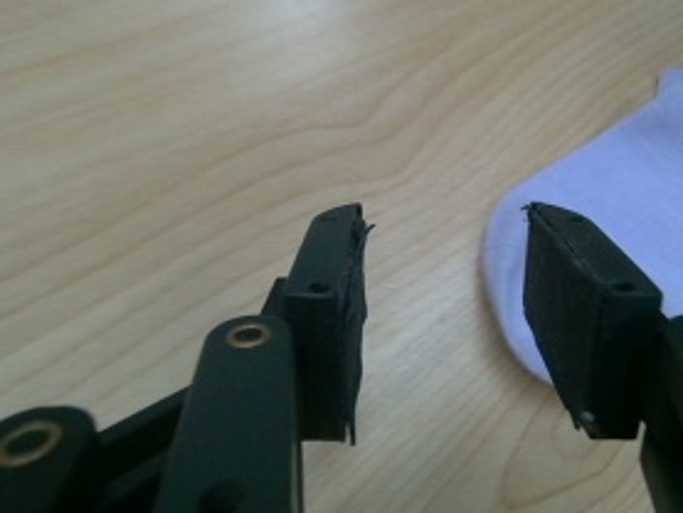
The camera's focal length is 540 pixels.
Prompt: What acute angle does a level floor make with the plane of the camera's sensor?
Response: Around 28 deg

